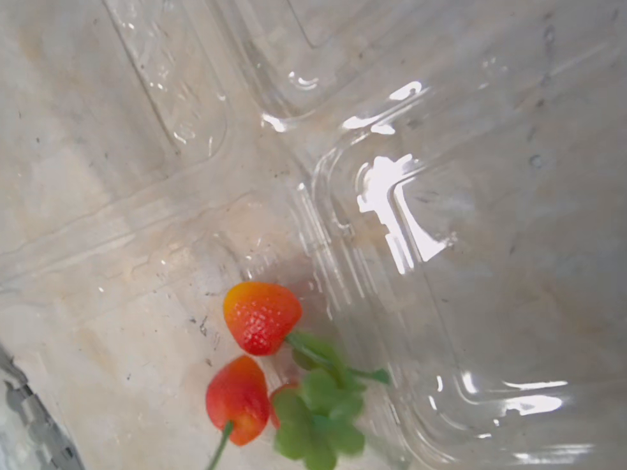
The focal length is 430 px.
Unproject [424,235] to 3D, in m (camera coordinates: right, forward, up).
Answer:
(0.030, 0.139, -0.001)

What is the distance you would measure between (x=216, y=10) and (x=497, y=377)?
0.14 m

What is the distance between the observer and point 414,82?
0.443 ft

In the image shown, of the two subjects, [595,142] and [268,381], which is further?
[268,381]

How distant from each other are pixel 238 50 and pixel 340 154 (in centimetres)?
4.5

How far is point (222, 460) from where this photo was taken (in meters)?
0.16

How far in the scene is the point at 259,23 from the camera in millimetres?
139

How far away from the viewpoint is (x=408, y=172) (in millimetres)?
138

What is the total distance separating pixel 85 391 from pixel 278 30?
15.3 cm

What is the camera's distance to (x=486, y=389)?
141 millimetres

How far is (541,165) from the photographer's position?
0.13 meters

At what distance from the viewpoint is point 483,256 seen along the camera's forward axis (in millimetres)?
137

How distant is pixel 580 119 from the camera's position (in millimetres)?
131

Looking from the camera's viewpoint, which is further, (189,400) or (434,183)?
(189,400)

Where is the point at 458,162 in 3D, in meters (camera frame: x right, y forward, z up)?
(0.037, 0.136, 0.018)

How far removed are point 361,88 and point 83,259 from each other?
11.8 cm

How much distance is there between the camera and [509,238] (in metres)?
0.14

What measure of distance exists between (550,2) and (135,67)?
0.390 feet

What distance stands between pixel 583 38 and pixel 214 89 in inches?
3.79

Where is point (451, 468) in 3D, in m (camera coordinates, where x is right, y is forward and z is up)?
(0.042, 0.146, -0.070)
